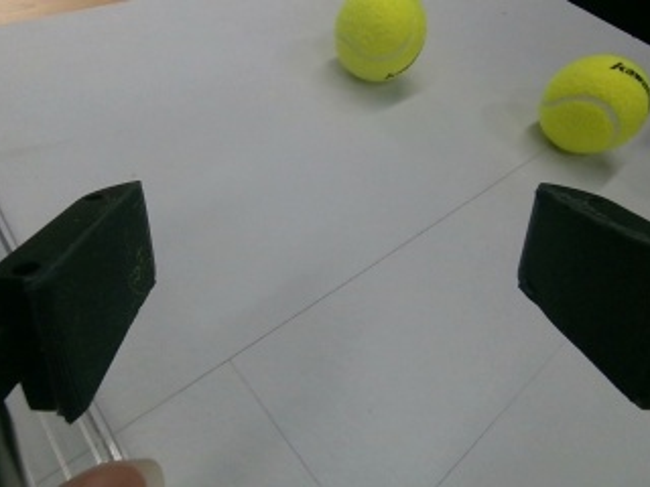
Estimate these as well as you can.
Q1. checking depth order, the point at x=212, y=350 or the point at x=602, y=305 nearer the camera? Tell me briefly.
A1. The point at x=602, y=305 is closer to the camera.

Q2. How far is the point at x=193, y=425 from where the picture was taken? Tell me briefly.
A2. Looks like 0.169 metres.

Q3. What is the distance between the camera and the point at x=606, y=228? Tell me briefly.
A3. Roughly 0.078 metres from the viewpoint.

